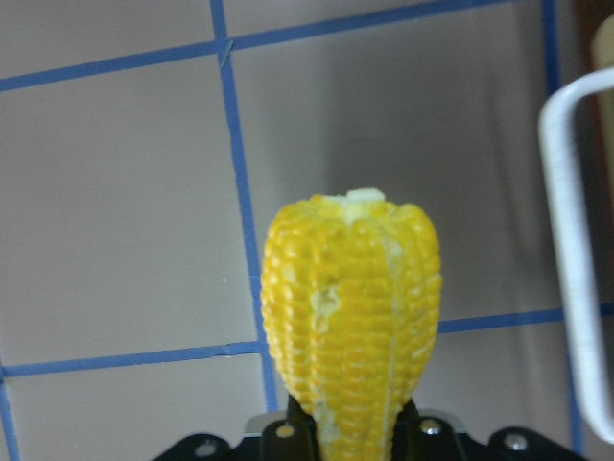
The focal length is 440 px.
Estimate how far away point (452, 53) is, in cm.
33.1
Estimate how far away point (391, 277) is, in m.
0.104
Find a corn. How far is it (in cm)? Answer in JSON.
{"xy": [352, 279], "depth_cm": 10.3}
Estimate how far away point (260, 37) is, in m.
0.339
